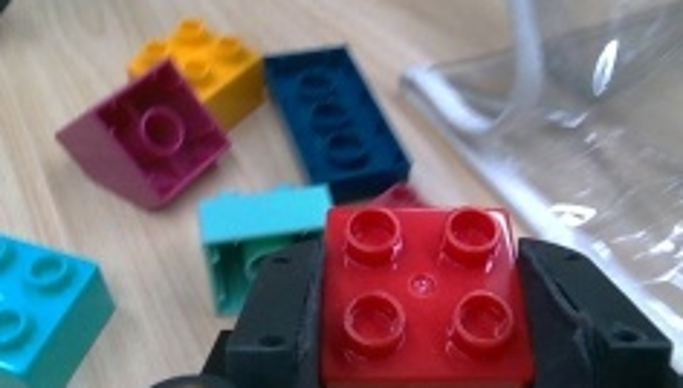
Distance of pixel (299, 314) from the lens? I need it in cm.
7.9 cm
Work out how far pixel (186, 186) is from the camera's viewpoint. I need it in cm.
19.7 cm
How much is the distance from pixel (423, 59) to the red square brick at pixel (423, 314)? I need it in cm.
17.2 cm
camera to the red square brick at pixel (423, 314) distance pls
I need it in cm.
9.6 cm
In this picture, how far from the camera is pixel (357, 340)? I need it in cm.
8.8 cm
